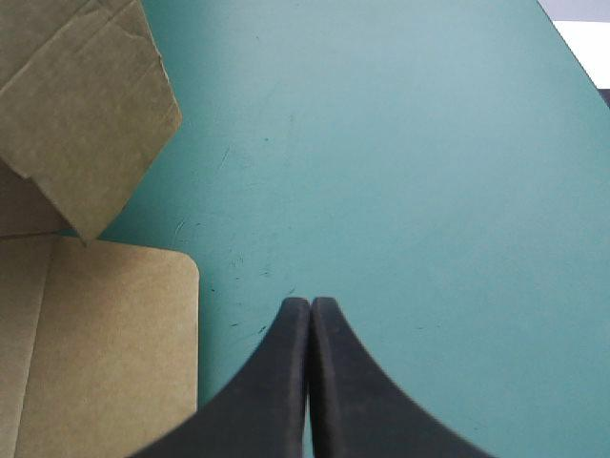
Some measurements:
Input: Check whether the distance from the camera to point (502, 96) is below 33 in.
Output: yes
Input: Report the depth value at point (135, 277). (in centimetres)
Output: 30.6 cm
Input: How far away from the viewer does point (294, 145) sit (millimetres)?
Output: 418 mm
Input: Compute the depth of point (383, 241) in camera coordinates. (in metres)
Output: 0.351 m
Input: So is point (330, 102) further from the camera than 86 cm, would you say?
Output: no
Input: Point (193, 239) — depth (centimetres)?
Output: 35.0 cm
